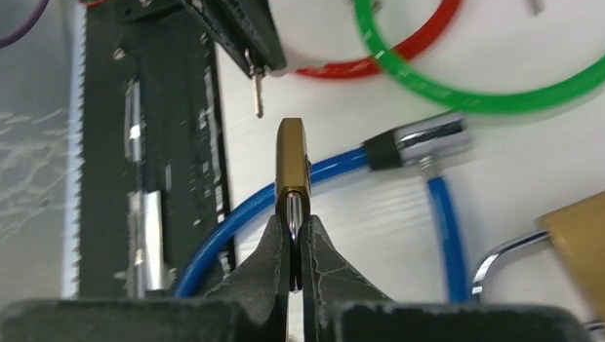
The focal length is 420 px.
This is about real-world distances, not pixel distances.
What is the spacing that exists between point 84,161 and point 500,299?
0.997ft

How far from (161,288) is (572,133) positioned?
0.881 feet

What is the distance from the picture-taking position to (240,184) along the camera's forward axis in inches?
11.35

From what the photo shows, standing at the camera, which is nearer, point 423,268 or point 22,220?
point 423,268

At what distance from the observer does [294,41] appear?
315 millimetres

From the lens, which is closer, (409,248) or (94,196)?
(409,248)

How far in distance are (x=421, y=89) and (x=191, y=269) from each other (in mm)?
180

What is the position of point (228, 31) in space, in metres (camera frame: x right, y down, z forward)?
(-0.028, -0.053, 0.162)

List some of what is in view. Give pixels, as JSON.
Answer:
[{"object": "key", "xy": [259, 95]}]

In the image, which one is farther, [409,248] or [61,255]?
[61,255]

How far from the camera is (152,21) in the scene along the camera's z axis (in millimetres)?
357

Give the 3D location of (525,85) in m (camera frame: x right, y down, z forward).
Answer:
(0.136, -0.052, 0.256)

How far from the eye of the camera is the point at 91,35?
1.221ft

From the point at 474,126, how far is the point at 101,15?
1.076 ft

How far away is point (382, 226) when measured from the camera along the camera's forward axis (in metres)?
0.252

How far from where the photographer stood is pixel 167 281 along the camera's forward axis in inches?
10.90

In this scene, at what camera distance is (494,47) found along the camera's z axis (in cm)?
27.0

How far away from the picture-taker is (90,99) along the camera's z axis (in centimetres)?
34.7
